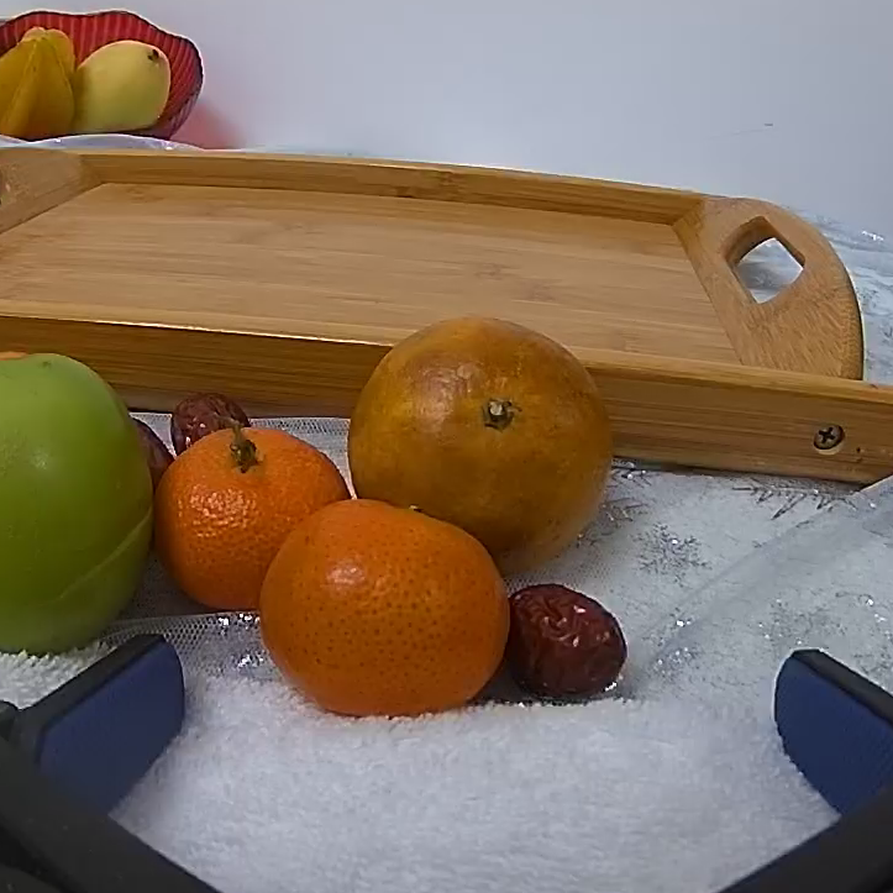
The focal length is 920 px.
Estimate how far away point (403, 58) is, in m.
0.752
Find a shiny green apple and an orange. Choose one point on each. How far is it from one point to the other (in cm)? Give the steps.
Shiny green apple: at (5, 493), depth: about 13.8 cm
Orange: at (383, 605), depth: about 14.1 cm
Offset across the image: about 6.5 cm
Depth offset = 14.1 - 13.8 = 0.3 cm
Straight-line distance = sqrt(offset across the image^2 + depth offset^2) = sqrt(6.5^2 + 0.3^2) = 6.5 cm
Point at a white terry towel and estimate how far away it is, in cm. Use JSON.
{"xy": [651, 800], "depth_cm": 12.5}
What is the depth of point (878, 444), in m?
0.221
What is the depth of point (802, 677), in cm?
13.6
